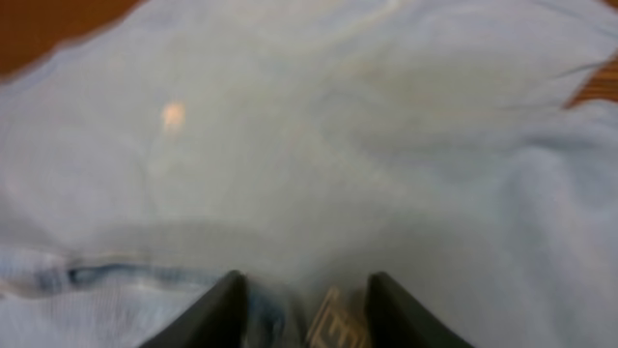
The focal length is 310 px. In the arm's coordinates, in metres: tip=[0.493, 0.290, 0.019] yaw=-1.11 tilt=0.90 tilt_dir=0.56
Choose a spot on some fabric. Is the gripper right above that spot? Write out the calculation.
Fabric: at (314, 143)
Going straight down, the gripper lands at: (313, 295)
Error right in the image ~ 0.000 m
Error up in the image ~ 0.065 m
Image right, in the arm's axes = (cos(yaw), sin(yaw)) = (cos(-1.11), sin(-1.11)) = (0.445, -0.896)
Image up, in the arm's axes = (-sin(yaw), cos(yaw)) = (0.896, 0.445)
Move = error right * image right + error up * image up = 0.000 * (0.445, -0.896) + 0.065 * (0.896, 0.445) = (0.058, 0.029) m
New position = tip + move = (0.493, 0.290) + (0.058, 0.029) = (0.551, 0.319) m
Distance to move = sqrt(0.058**2 + 0.029**2) = 0.065 m
Lined up (within 0.02 m)? 0.065 >= 0.02, so no
